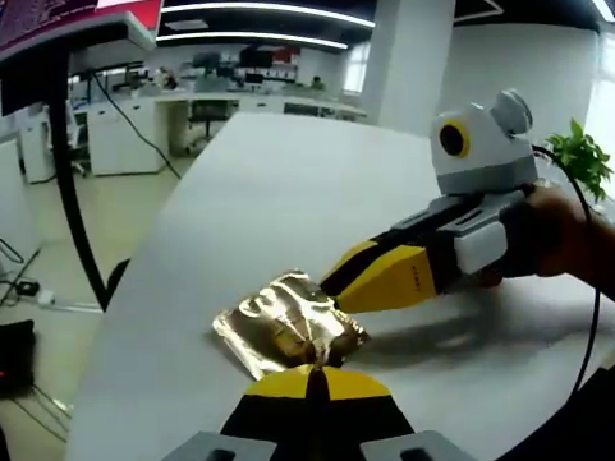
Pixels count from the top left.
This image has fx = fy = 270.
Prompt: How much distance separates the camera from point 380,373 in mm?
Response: ~123 mm

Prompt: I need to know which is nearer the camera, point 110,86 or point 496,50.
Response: Point 496,50

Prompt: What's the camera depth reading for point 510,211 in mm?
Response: ~127 mm

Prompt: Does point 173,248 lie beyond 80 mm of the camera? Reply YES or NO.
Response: YES

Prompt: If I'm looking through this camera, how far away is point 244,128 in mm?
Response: ~654 mm

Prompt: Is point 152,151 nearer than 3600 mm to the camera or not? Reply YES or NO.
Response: YES

